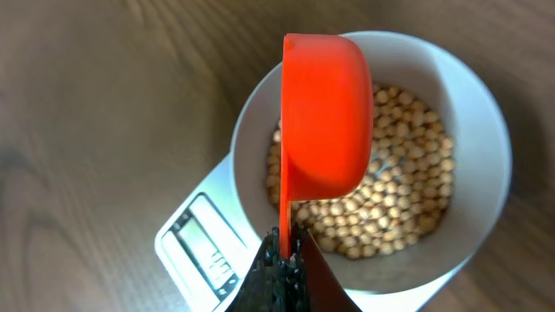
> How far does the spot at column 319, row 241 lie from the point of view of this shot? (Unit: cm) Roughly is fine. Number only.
17
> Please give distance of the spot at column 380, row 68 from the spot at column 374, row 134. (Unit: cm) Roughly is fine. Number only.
4
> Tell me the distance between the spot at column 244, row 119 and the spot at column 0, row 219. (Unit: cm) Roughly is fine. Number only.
32
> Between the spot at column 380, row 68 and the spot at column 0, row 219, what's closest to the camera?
spot at column 380, row 68
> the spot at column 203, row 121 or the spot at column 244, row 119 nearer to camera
spot at column 244, row 119
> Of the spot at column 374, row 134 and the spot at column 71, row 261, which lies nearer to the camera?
spot at column 374, row 134
